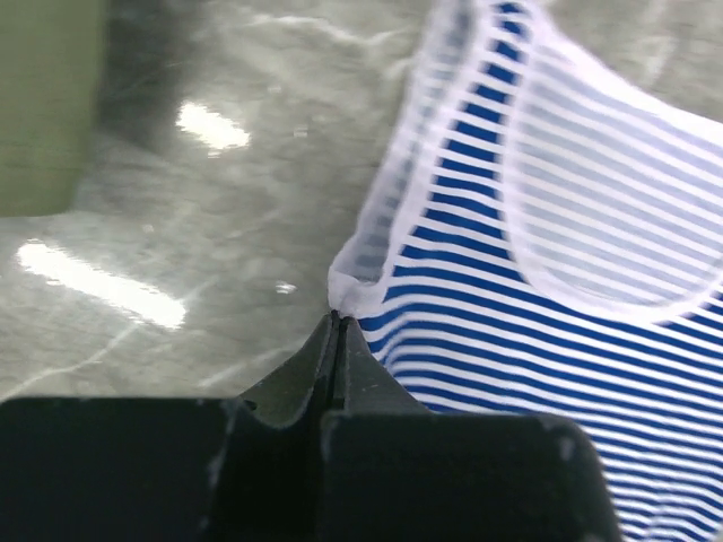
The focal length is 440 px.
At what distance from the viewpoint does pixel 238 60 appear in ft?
0.63

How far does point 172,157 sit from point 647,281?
0.903ft

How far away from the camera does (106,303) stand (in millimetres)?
205

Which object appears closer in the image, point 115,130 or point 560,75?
point 115,130

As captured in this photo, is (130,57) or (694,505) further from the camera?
(694,505)

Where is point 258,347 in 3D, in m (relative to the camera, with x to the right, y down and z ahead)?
(-0.052, 0.037, 0.226)

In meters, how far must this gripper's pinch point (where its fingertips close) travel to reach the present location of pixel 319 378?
0.06

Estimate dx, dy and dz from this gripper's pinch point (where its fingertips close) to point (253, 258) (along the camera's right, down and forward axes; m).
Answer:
(-0.046, -0.025, 0.065)

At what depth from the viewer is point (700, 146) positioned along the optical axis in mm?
251

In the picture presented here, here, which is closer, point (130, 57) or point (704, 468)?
point (130, 57)

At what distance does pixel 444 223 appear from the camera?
0.23 m

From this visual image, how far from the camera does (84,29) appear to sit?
11.9 cm

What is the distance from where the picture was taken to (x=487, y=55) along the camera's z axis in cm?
21.3

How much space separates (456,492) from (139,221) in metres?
0.20

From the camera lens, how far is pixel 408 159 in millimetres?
219

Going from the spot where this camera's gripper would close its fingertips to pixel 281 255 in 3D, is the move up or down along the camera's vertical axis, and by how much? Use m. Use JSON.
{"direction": "up", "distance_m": 0.027}

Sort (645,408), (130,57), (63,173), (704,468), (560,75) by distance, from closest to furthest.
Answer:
(63,173)
(130,57)
(560,75)
(645,408)
(704,468)

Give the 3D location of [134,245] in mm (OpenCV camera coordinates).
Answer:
(-103, -13, 202)

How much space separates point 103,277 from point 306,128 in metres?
0.12

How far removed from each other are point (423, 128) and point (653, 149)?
13.7cm

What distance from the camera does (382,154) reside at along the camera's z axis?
0.708 feet

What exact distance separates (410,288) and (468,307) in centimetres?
3.7

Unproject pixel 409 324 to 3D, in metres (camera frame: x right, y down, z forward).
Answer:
(0.027, 0.028, 0.241)

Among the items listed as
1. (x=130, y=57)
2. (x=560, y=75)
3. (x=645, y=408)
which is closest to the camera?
(x=130, y=57)

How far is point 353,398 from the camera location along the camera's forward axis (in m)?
0.08

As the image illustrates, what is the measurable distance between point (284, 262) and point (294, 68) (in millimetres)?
90

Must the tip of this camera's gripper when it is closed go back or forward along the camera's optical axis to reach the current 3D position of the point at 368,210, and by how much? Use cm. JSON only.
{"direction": "forward", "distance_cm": 7.2}
